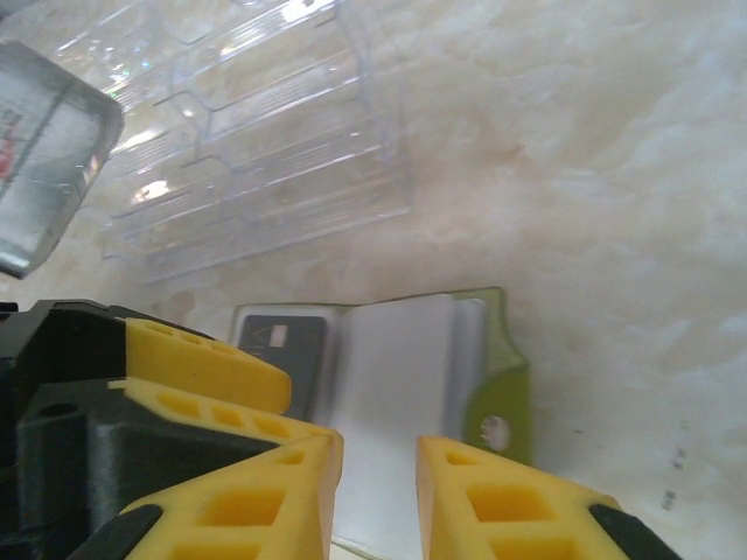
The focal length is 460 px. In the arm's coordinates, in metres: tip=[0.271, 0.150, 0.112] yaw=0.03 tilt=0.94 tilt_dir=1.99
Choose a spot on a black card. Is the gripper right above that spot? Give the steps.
Black card: pixel (288, 343)
Where the gripper would land: (495, 466)
Gap right in the picture ≈ -0.089 m
Gap up in the picture ≈ 0.056 m
Picture right, in the arm's axes = (cos(yaw), sin(yaw)) = (cos(0.03), sin(0.03)) = (1.000, 0.030)
Picture up, in the arm's axes = (-sin(yaw), cos(yaw)) = (-0.030, 1.000)
Move = gap right × picture right + gap up × picture up = -0.089 × (1.000, 0.030) + 0.056 × (-0.030, 1.000) = (-0.091, 0.053) m
Target = tip + move = (0.271, 0.150) + (-0.091, 0.053) = (0.180, 0.203) m
Distance to move = √((-0.091)² + 0.053²) = 0.105 m
Lined up (within 0.02 m)? 0.105 ≥ 0.02, so no
